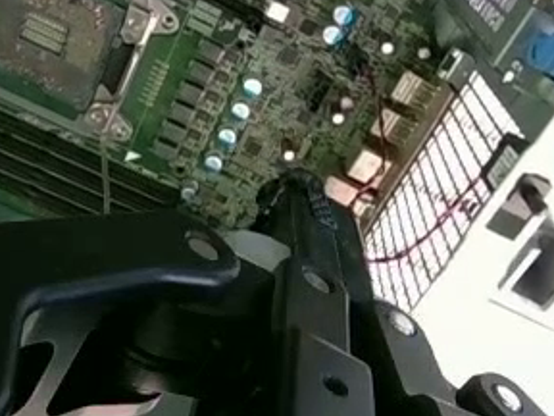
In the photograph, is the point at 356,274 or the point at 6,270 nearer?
the point at 6,270

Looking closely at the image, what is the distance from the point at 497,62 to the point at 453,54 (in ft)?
0.282

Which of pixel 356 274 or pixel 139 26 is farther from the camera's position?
pixel 139 26

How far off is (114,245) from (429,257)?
15.3 cm

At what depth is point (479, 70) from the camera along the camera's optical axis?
0.301 metres

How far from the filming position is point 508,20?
239 millimetres

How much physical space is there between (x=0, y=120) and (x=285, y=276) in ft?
0.899

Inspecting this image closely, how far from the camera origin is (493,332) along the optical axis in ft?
1.421

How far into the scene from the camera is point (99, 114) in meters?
0.352

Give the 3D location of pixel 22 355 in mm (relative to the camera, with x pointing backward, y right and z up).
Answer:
(-95, -33, -19)

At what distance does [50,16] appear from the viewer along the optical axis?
13.18 inches

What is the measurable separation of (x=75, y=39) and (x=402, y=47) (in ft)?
0.470

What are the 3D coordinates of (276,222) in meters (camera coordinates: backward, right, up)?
(-0.153, 0.000, -0.003)

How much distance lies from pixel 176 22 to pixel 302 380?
26.9 centimetres

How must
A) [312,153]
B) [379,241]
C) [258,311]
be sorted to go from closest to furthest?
[258,311] < [379,241] < [312,153]

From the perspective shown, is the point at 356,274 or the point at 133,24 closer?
the point at 356,274

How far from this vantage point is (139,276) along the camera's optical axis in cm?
10.2

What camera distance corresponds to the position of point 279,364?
95 millimetres

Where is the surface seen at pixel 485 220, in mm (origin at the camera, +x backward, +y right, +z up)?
(-211, 57, -4)

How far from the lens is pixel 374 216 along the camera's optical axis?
342 mm

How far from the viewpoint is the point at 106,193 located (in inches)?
14.51

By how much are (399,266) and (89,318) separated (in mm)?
183

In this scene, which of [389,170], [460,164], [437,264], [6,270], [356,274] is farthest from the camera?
[389,170]
